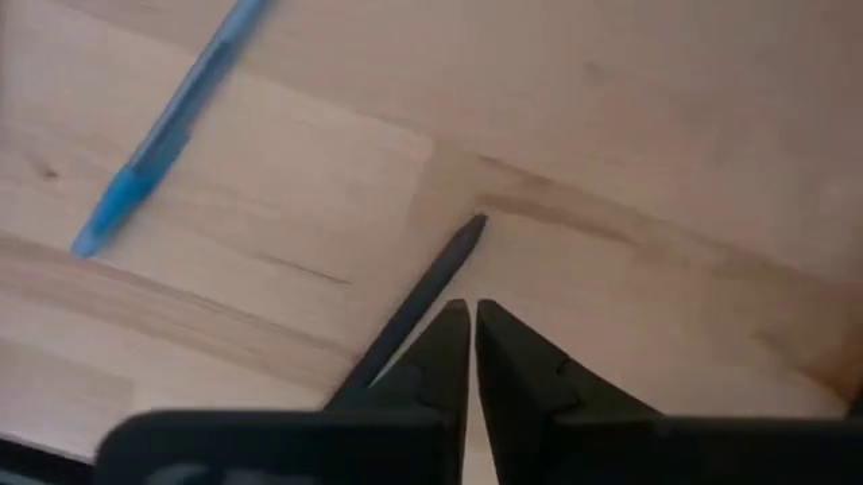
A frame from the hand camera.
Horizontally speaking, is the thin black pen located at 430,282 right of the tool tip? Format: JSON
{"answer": false}
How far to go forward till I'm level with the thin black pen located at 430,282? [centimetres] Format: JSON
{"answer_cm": 6.3}
